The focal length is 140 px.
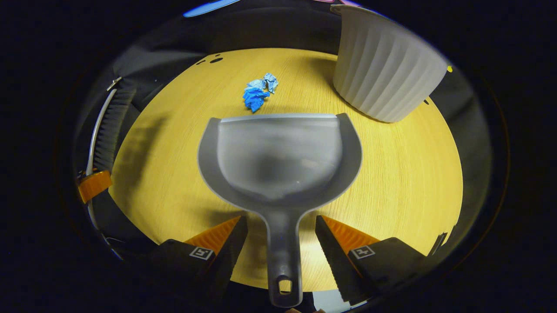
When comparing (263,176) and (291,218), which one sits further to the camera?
(263,176)

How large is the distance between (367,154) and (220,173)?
22.0 centimetres

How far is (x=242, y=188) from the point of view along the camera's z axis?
170 mm

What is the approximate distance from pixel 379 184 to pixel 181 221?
0.309m

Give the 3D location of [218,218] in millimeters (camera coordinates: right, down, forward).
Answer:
(-82, 89, 160)

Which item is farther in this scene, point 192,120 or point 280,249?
point 192,120

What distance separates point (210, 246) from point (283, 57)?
52.4 centimetres

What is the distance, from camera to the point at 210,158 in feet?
0.551

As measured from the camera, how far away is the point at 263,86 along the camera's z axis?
24.2cm

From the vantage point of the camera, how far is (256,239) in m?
0.147

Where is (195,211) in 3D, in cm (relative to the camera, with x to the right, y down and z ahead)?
(-12.2, 8.5, 16.3)

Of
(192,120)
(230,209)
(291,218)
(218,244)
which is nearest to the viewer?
(218,244)

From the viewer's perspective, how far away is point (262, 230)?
152mm

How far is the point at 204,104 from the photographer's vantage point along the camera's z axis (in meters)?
0.248

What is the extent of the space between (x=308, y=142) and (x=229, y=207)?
5.76 inches

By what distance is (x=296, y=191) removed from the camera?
167mm

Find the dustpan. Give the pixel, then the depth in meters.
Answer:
(280, 161), 0.183 meters

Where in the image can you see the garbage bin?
(387, 74)

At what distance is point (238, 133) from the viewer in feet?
0.640
